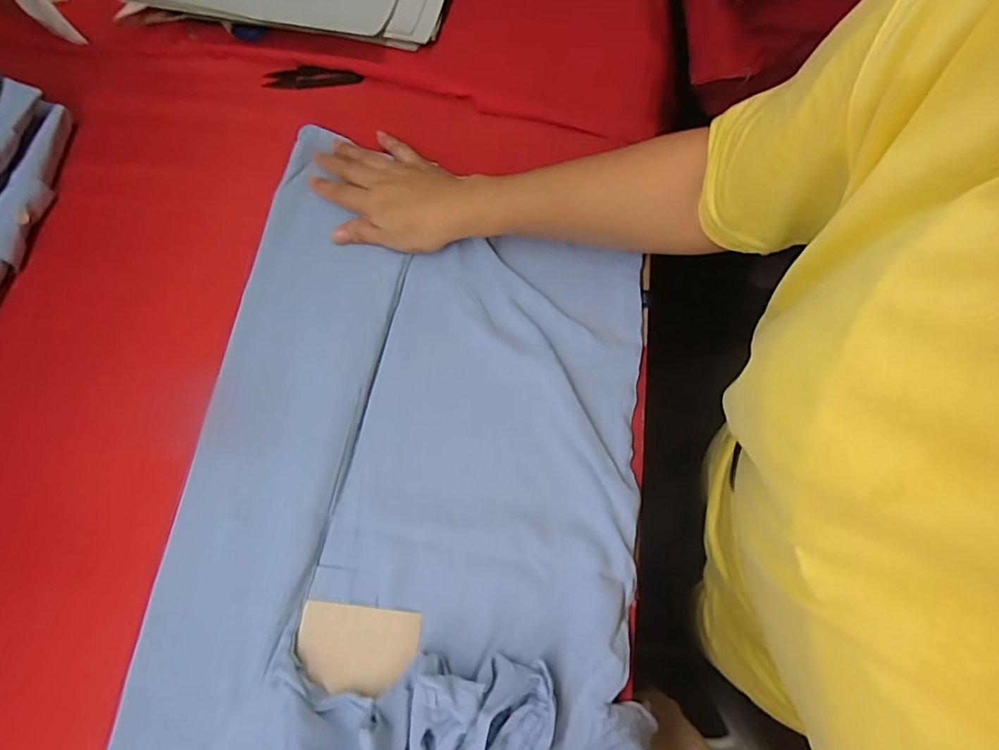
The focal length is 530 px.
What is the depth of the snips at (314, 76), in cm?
54.2
